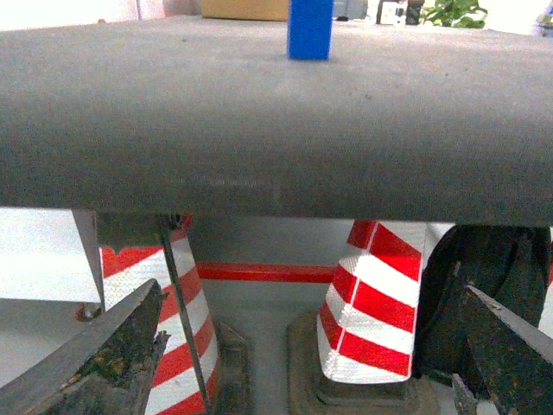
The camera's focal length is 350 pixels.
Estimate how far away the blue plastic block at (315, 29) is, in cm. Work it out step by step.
Real size ≈ 4.7 cm
Edge pixels: (287, 28), (331, 31)
Size in pixels = √((331 − 287)² + (31 − 28)²) = 44 px
Distance from the camera = focal length × real size ÷ size in pixels = 350 × 4.7 ÷ 44 = 37.4 cm
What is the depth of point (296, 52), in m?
0.37
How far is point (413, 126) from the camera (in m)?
0.24
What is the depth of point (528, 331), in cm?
7.9
